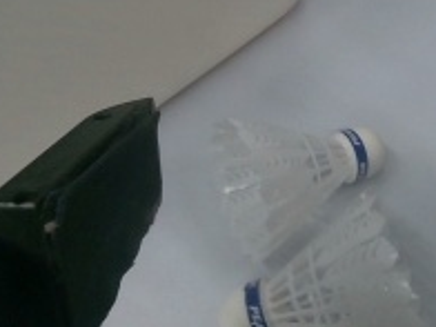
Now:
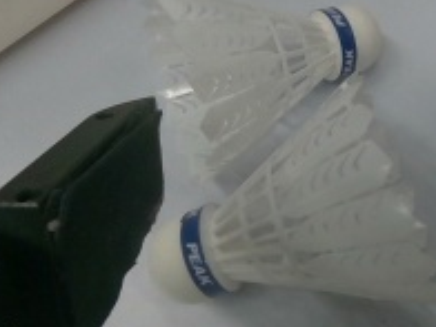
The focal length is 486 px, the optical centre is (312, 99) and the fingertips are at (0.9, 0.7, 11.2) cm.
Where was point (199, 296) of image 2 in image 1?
out of view
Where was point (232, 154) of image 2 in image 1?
[280, 240]
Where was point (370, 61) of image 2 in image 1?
[377, 168]
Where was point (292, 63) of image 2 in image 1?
[320, 170]
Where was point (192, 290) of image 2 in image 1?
out of view
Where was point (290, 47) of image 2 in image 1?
[320, 162]
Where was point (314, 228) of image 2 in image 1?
[343, 297]
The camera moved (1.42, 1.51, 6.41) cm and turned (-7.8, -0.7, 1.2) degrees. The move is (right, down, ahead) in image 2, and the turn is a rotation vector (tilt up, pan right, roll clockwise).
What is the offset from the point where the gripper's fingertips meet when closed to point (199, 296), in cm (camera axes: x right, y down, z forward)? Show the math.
Same point in image 1: out of view, so can't triangulate
Depth by eye ≈ 13.5 cm
Right of the camera = (x - centre x) * depth / focal length = (199 - 312) * 13.5 / 486 = -3.1 cm
Down from the camera = (y - centre y) * depth / focal length = (296 - 99) * 13.5 / 486 = 5.5 cm
From the fingertips = (right, down, depth) - fingertips = (-3.1, 5.5, 13.5) - (0.9, 0.7, 11.2) = (-4.0, 4.8, 2.3) cm
If I closed now, would that point be between the fingertips? no
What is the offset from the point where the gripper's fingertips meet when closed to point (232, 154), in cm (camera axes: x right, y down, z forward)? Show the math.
Same point in image 1: (280, 240)
Lens distortion: small
With the camera's turn undone = (280, 240) rotated by (7.8, 0.7, -1.2) degrees = (289, 171)
Parallax in x = 289 - 232 = 57 px
Pixels from centre = 289 - 312 = -23 px
Depth = (focal length * move right - pixels from centre * move ahead) / parallax = (486 * 1.42 - (-23) * 6.41) / 57 = (690.12 - (-147.43)) / 57 = 837.55 / 57 = 14.7 cm
Right of the camera = (x - centre x) * depth / focal length = (232 - 312) * 14.7 / 486 = -2.4 cm
Down from the camera = (y - centre y) * depth / focal length = (154 - 99) * 14.7 / 486 = 1.7 cm
From the fingertips = (right, down, depth) - fingertips = (-2.4, 1.7, 14.7) - (0.9, 0.7, 11.2) = (-3.3, 1.0, 3.5) cm
If I closed now, would that point be between the fingertips? no
